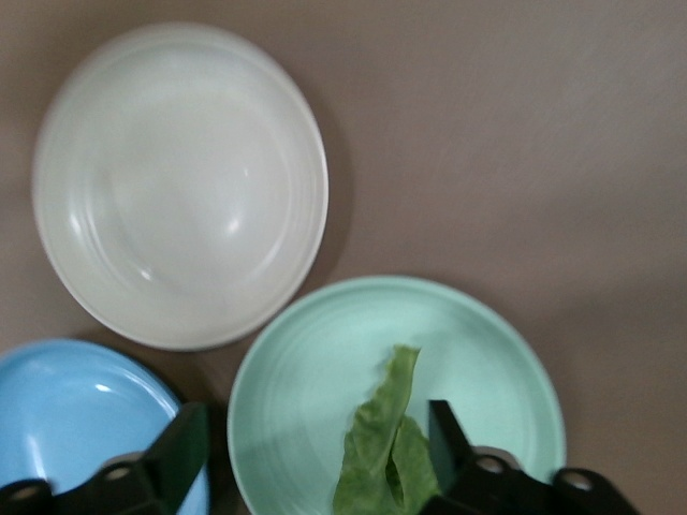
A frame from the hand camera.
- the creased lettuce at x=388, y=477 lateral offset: right 0.036 m
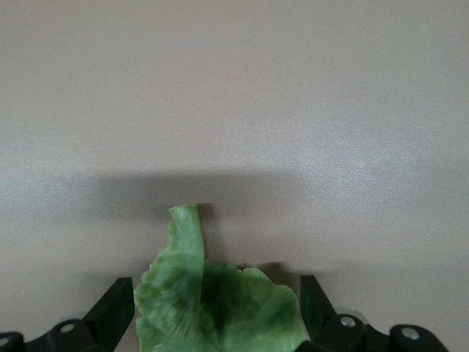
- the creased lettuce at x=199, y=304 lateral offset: left 0.011 m
